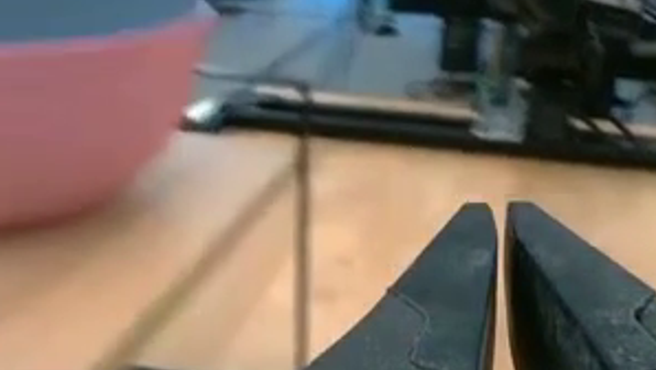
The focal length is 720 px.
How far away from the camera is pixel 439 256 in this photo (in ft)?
0.278

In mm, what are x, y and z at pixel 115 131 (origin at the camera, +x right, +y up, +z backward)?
(-65, 18, -235)

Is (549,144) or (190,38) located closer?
(190,38)

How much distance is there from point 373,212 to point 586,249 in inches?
21.28

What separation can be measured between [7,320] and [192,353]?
0.237 m

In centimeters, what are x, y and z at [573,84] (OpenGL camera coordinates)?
(26.8, 10.9, -74.4)

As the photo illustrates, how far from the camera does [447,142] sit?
0.775 meters

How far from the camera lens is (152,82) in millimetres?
239

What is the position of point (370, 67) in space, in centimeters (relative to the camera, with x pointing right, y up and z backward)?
(7.3, 19.5, -117.3)

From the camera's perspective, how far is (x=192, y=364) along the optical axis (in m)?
0.430

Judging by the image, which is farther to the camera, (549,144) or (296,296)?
(549,144)

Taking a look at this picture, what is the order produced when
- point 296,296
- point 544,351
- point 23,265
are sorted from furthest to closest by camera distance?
1. point 296,296
2. point 23,265
3. point 544,351

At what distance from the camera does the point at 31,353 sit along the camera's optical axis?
7.71 inches

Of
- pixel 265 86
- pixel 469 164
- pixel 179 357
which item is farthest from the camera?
pixel 265 86

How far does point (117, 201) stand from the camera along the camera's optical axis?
285mm

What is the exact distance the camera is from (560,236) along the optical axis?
3.47 inches

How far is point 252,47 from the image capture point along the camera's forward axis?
463.4 centimetres

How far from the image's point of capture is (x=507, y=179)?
70.0cm

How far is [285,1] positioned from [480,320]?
6006mm

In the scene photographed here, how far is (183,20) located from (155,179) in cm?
8.4

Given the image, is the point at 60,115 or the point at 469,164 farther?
the point at 469,164

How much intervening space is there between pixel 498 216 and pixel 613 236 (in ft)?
0.324
